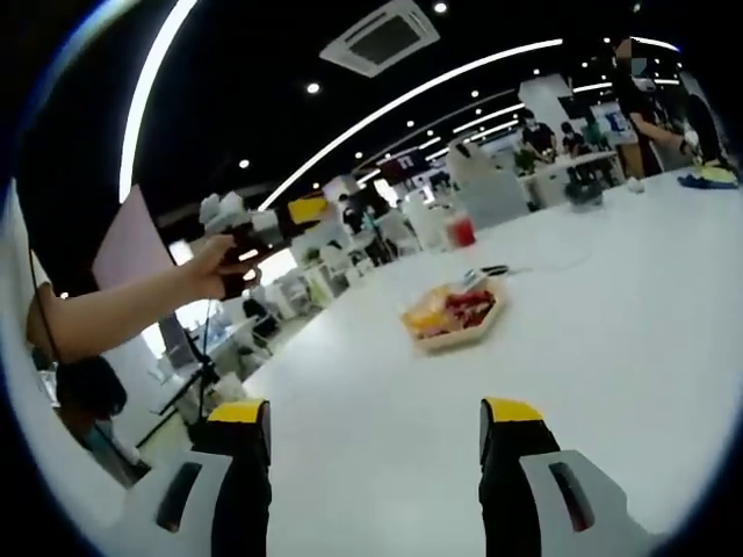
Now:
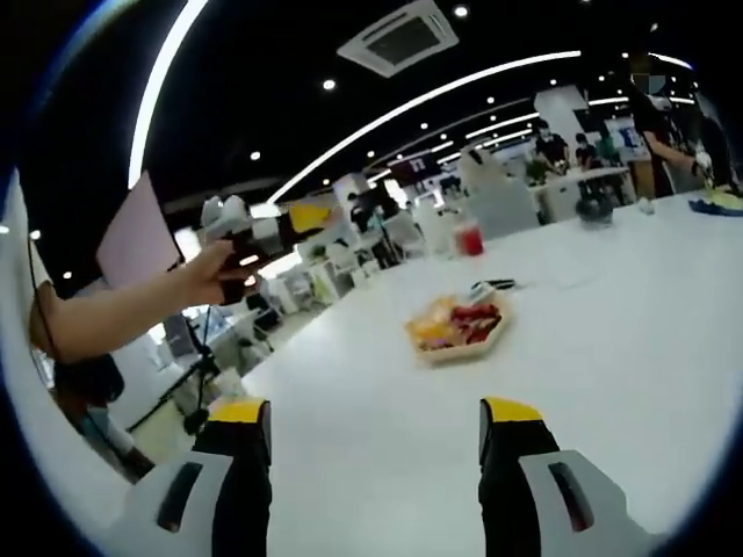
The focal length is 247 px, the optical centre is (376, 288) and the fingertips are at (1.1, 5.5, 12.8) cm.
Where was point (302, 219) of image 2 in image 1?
[300, 211]
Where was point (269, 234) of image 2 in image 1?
[269, 226]
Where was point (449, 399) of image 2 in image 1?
[447, 386]
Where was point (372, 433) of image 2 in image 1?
[372, 425]
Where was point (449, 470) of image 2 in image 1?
[449, 463]
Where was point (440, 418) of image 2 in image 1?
[439, 405]
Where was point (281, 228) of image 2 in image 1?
[280, 219]
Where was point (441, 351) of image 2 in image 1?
[438, 338]
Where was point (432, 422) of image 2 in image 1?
[431, 410]
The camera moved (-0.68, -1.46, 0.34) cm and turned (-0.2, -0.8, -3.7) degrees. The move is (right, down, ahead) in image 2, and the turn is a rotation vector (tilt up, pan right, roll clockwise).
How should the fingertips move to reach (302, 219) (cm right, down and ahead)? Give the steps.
Match in image 1: (300, 211)
Lens distortion: too large to triangulate
Depth by eye ≈ 28.7 cm
Right of the camera ≈ -9.1 cm
Down from the camera ≈ -8.4 cm
Offset = (right, down, depth) − fingertips = (-9.1, -8.4, 28.7) − (1.1, 5.5, 12.8) = (-10.2, -13.9, 15.9) cm
Between the fingers? no
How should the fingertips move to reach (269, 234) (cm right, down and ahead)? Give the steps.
Match in image 1: (269, 226)
Lens distortion: too large to triangulate
Depth by eye ≈ 27.8 cm
Right of the camera ≈ -13.0 cm
Down from the camera ≈ -6.5 cm
Offset = (right, down, depth) − fingertips = (-13.0, -6.5, 27.8) − (1.1, 5.5, 12.8) = (-14.1, -12.0, 15.0) cm
Between the fingers? no
